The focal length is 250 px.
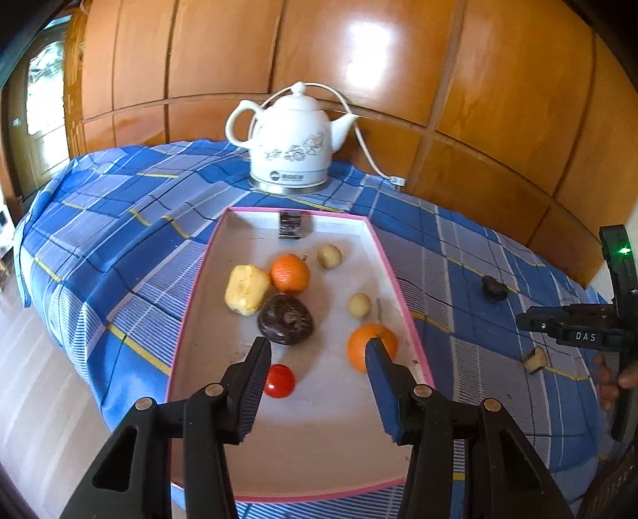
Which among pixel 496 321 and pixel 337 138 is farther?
pixel 337 138

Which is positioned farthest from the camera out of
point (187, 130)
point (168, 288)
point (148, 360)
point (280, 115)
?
point (187, 130)

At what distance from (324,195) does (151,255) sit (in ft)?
0.984

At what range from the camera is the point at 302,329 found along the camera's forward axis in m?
0.190

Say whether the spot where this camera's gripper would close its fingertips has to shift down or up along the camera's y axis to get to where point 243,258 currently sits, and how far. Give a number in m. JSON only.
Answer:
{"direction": "up", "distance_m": 0.057}

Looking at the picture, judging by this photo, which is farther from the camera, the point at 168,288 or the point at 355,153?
the point at 355,153

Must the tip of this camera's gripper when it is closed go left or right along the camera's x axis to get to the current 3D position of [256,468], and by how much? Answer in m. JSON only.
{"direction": "left", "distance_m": 0.040}

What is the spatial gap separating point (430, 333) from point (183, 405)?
23.4 cm

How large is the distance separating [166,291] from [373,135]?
0.509 metres

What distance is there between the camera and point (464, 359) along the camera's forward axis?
0.711 feet

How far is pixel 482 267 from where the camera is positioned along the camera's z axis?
0.359 m

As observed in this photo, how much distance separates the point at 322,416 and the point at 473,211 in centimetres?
58.3

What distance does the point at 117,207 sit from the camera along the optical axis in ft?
1.069

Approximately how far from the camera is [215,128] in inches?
22.22

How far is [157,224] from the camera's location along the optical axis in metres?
0.263

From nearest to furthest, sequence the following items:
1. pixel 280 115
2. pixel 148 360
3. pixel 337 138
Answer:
pixel 148 360
pixel 280 115
pixel 337 138

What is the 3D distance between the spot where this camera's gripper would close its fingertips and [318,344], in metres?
0.078

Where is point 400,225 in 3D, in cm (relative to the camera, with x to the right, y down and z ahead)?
(13.9, -8.7, 38.5)

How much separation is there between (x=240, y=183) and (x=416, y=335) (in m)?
0.386

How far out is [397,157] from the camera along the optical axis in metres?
0.493

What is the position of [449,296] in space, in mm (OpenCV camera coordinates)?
(175, 24, 288)

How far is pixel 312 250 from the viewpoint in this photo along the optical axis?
0.970ft

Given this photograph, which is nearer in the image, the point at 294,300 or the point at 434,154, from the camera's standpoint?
the point at 294,300

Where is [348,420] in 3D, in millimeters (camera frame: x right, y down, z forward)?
(24, 106, 161)

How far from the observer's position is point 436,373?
19.9 cm

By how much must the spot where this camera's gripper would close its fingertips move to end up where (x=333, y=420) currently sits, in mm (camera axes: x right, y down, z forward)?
(12, 70, 29)

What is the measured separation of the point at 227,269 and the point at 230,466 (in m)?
0.193
